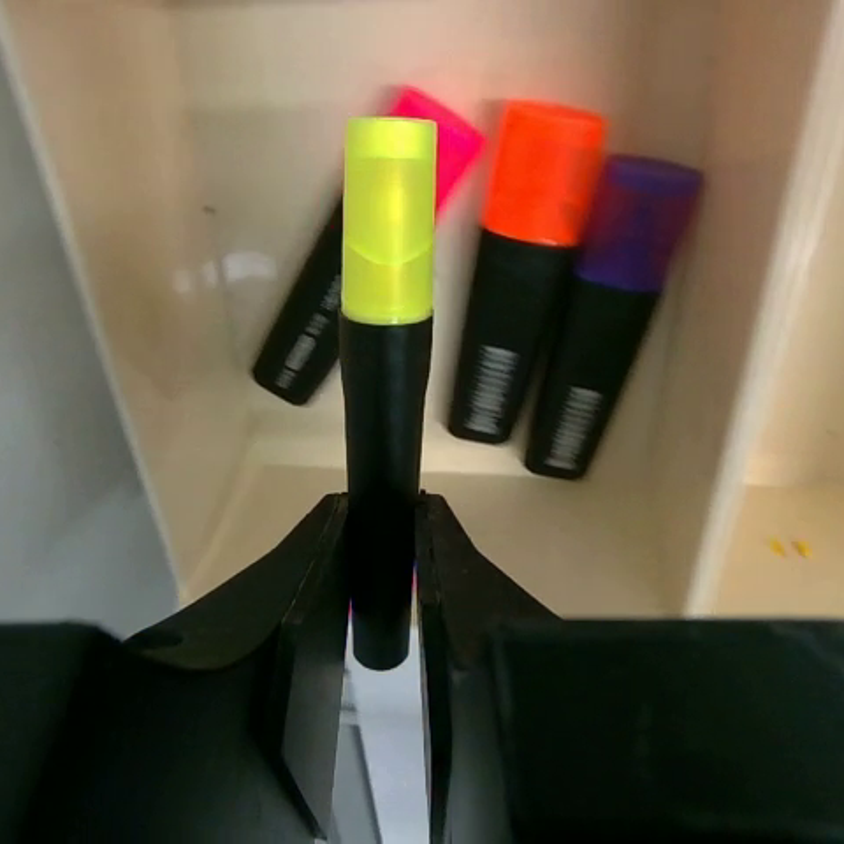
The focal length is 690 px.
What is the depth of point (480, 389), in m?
0.214
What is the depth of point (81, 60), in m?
0.147
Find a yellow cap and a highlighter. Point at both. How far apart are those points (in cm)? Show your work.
Yellow cap: at (391, 150), depth ~ 10.0 cm
Highlighter: at (551, 145), depth ~ 17.3 cm
Gap in the image plane ~ 4.9 cm
Depth gap = 17.3 - 10.0 = 7.3 cm
Straight-line distance = sqrt(gap in the image plane**2 + depth gap**2) = sqrt(4.9**2 + 7.3**2) = 8.8 cm
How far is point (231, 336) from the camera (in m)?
0.233
